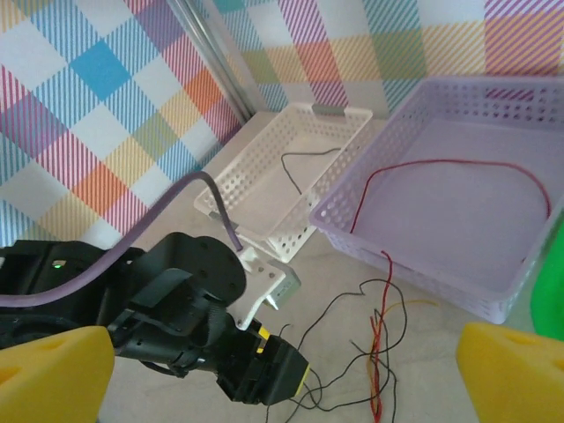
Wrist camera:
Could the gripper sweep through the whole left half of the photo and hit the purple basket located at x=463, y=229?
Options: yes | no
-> no
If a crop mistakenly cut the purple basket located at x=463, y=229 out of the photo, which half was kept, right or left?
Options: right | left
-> left
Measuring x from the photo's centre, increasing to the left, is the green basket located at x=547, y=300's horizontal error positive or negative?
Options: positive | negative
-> negative
